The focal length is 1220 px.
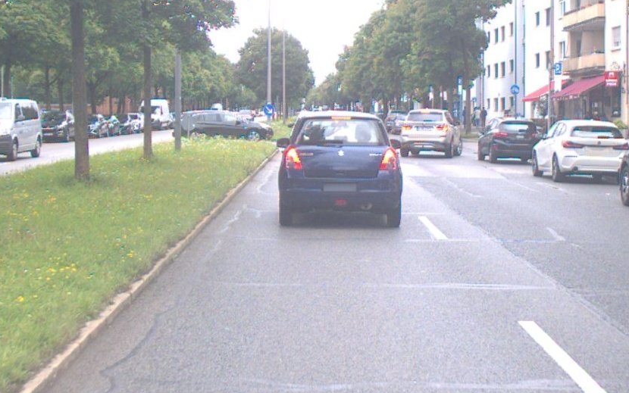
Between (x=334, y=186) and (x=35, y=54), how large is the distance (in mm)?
57442

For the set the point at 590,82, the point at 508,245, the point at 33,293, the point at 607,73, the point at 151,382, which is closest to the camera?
the point at 151,382

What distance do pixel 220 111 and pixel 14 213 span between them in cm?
4192

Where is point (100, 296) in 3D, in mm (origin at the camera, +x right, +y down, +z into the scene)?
(-1556, 688, 9006)

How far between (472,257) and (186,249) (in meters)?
3.10

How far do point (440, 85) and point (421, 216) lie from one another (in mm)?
59647

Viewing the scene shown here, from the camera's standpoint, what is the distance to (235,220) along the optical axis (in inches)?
688

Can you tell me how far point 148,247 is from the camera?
38.8ft

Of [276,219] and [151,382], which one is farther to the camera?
[276,219]

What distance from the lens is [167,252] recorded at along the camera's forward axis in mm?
12099

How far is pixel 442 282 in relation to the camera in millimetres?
11177

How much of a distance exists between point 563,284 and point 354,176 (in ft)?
17.2

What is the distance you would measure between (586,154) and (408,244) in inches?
598

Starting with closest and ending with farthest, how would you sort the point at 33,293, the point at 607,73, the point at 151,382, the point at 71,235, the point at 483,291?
the point at 151,382 < the point at 33,293 < the point at 483,291 < the point at 71,235 < the point at 607,73

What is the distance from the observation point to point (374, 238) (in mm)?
15285

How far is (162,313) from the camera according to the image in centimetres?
948

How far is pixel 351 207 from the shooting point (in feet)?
51.8

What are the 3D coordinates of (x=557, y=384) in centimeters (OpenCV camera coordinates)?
(138, 102, 700)

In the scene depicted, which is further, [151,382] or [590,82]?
[590,82]

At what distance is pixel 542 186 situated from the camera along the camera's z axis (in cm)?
2704

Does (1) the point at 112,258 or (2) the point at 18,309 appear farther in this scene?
(1) the point at 112,258

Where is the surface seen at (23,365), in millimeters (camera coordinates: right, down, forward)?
(-1536, 847, 6587)

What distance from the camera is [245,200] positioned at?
2135cm
